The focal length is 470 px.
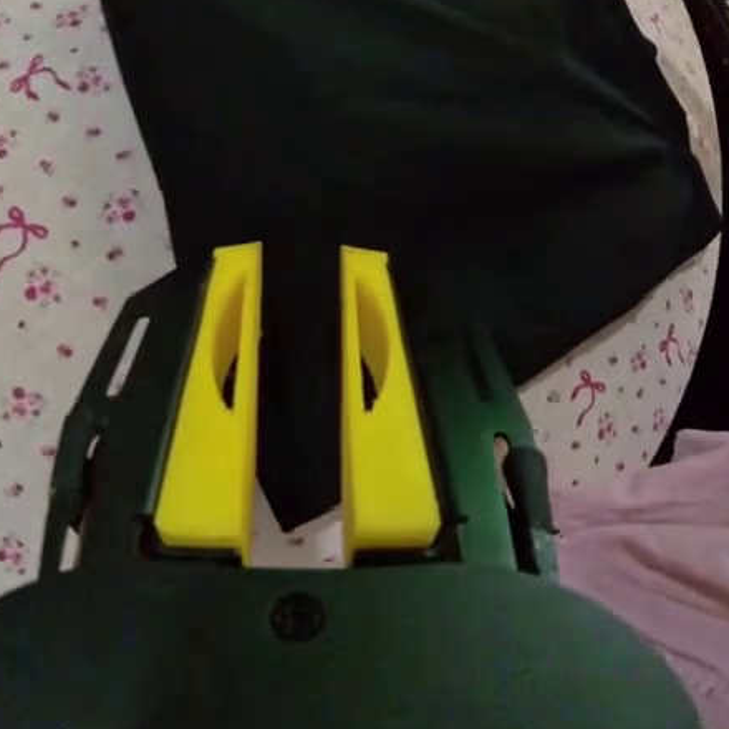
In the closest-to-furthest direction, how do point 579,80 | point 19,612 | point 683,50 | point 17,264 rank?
point 19,612 → point 17,264 → point 579,80 → point 683,50

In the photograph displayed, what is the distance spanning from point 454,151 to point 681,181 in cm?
22.5

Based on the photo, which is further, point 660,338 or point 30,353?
point 660,338

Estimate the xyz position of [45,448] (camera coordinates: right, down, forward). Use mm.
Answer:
(-148, 47, 189)

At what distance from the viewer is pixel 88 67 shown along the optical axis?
187mm

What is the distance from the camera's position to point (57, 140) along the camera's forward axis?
184 mm

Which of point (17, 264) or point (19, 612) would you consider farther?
point (17, 264)

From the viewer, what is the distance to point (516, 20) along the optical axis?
0.816 feet

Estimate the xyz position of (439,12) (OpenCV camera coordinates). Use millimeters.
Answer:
(55, -213, 233)

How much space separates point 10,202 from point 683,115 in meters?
0.50

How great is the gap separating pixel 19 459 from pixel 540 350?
27.9 centimetres

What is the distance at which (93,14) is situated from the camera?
18.4cm

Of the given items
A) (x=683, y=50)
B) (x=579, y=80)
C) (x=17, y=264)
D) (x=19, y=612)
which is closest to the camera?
(x=19, y=612)

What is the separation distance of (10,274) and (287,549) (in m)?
0.19

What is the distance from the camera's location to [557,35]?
26.4 cm

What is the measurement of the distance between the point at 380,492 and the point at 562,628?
0.03 meters

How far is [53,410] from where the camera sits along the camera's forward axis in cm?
19.0

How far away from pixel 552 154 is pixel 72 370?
289 millimetres

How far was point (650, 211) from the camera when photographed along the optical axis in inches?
11.63

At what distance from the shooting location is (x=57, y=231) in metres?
0.19

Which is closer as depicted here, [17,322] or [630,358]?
[17,322]

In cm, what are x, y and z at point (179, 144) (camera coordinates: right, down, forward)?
(-8.7, -10.2, 19.1)

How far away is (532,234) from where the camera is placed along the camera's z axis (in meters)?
0.26
